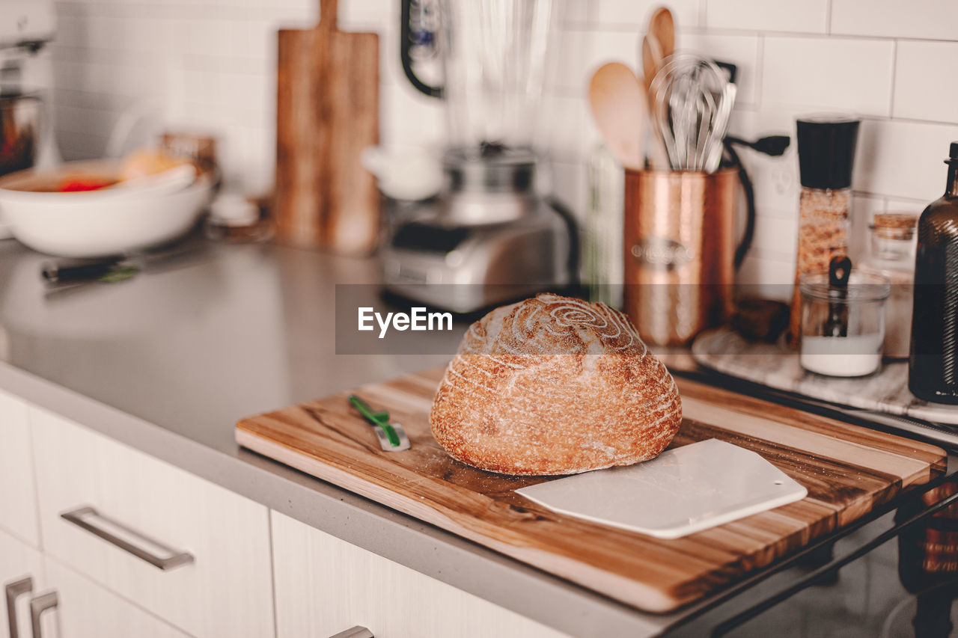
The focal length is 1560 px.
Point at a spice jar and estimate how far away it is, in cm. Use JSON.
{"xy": [822, 197], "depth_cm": 135.8}
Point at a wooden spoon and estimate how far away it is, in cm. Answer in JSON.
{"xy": [650, 99], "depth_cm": 145.8}
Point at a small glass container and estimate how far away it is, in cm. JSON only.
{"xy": [898, 272], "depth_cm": 133.7}
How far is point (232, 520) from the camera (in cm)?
123.7
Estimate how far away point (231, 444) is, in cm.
124.1
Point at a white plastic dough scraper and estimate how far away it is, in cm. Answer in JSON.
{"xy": [671, 491], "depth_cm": 110.1}
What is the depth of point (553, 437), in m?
1.121
